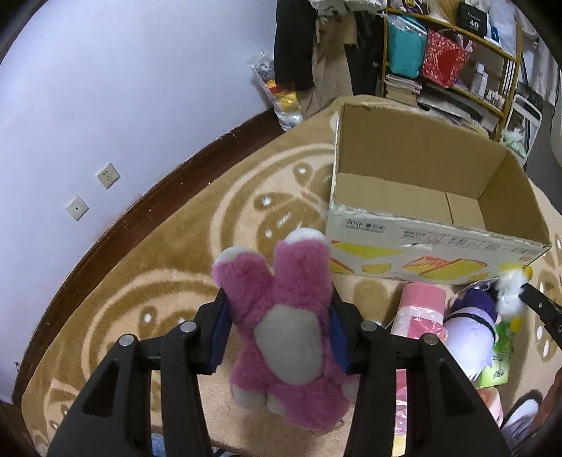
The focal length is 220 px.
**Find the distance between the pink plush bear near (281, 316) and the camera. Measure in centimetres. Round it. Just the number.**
9

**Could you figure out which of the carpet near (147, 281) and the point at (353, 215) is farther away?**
carpet near (147, 281)

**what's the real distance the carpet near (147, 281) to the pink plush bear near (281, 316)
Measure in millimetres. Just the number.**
222

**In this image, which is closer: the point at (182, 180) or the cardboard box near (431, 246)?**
cardboard box near (431, 246)

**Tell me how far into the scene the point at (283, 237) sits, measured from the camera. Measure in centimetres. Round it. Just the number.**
25

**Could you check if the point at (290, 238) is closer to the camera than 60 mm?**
no

